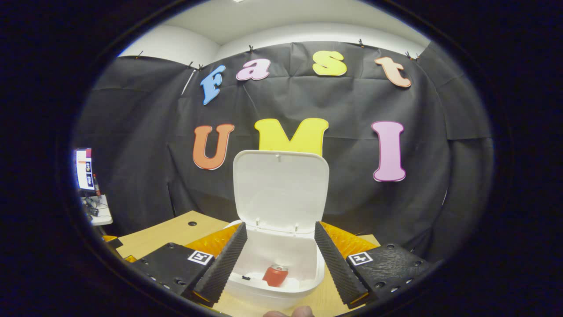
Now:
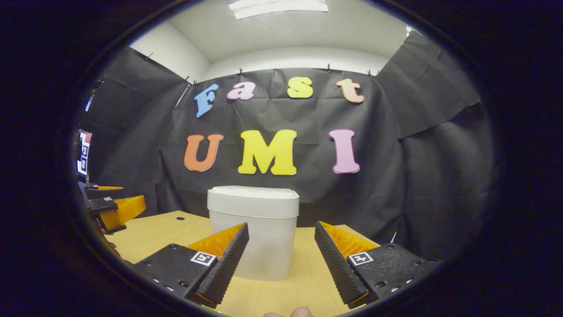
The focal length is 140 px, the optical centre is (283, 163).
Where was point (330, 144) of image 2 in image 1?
[372, 140]
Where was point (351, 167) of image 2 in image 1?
[396, 173]
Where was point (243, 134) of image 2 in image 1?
[257, 124]
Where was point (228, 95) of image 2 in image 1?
[238, 76]
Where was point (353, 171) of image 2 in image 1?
[397, 179]
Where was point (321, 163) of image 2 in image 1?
[360, 165]
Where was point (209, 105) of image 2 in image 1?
[216, 90]
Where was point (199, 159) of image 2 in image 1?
[209, 155]
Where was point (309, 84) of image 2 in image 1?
[341, 60]
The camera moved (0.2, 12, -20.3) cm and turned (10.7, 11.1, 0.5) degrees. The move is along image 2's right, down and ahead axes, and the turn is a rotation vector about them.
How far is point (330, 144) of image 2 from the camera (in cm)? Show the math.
Same point in image 1: (372, 140)
Lens distortion: too large to triangulate
Depth ≈ 80.5 cm
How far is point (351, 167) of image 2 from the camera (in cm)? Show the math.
Same point in image 1: (396, 173)
Lens distortion: too large to triangulate
Depth ≈ 75.0 cm
